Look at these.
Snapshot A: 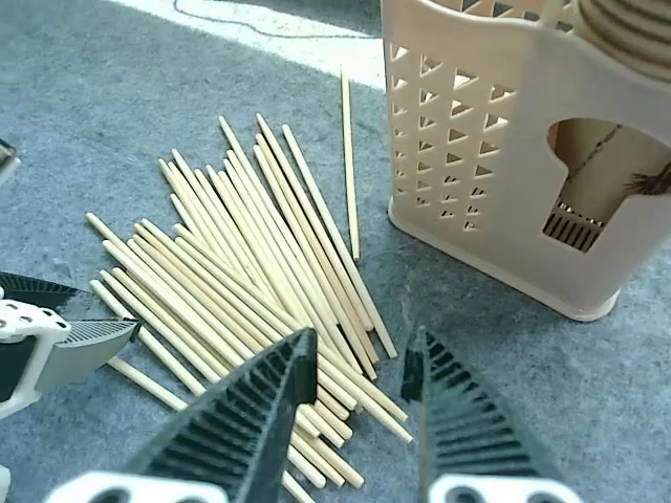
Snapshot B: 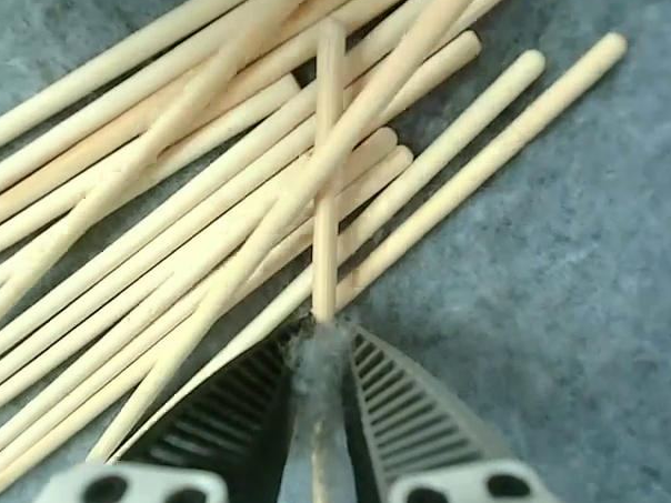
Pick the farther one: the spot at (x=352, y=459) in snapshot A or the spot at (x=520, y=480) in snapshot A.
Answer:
the spot at (x=352, y=459) in snapshot A
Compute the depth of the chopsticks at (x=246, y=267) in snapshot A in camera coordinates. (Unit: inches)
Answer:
11.5 in
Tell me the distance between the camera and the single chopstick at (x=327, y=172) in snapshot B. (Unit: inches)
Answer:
4.3 in
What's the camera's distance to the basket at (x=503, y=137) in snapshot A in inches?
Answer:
7.7 in
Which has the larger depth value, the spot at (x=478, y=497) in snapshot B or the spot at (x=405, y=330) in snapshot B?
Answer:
the spot at (x=405, y=330) in snapshot B
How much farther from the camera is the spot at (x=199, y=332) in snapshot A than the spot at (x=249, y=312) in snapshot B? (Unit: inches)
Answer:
5.3 in
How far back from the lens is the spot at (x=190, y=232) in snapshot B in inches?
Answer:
5.0 in
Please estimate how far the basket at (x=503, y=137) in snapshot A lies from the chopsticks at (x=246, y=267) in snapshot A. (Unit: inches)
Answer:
6.7 in
